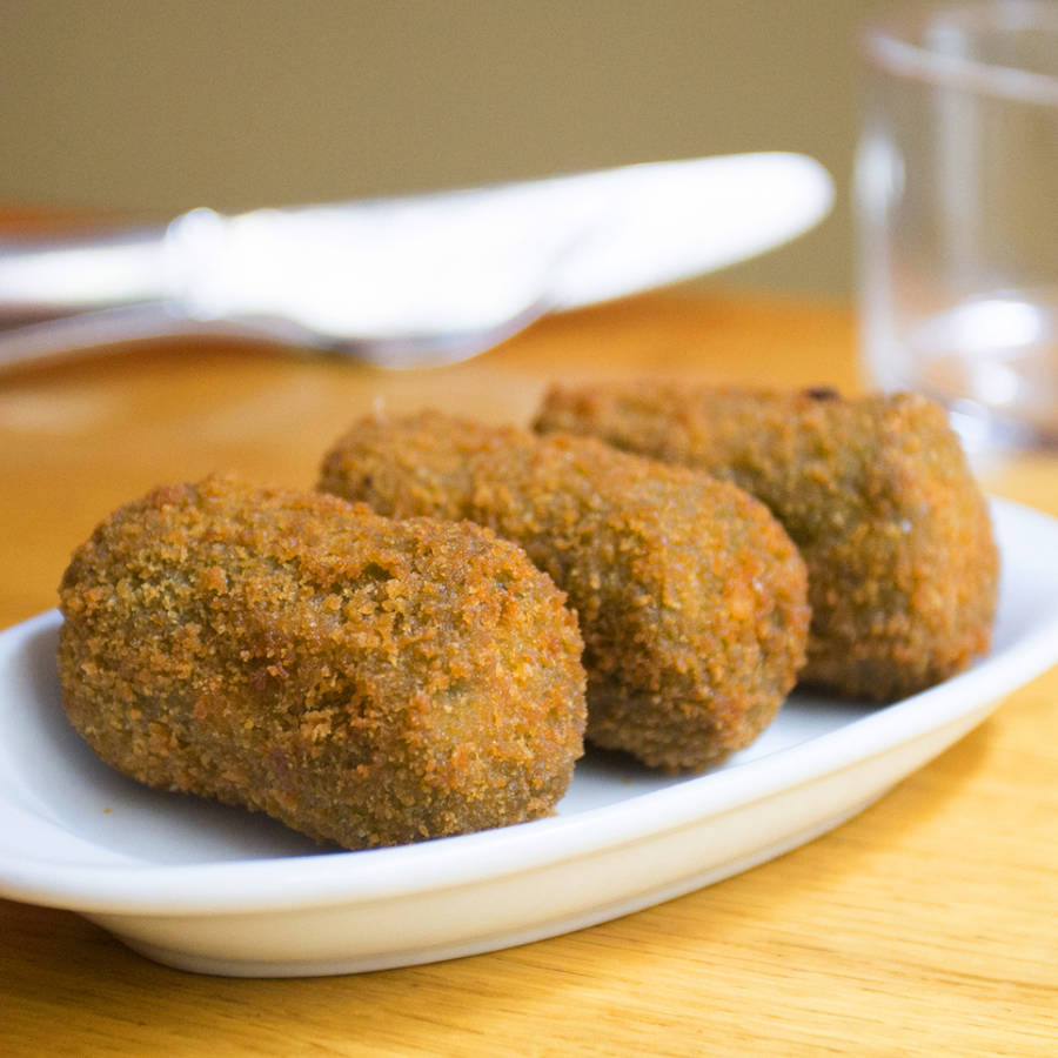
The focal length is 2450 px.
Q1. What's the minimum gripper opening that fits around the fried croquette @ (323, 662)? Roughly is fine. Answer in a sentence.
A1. I'd estimate 4 cm.

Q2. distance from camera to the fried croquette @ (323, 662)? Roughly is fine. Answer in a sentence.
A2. Its depth is about 28 cm.

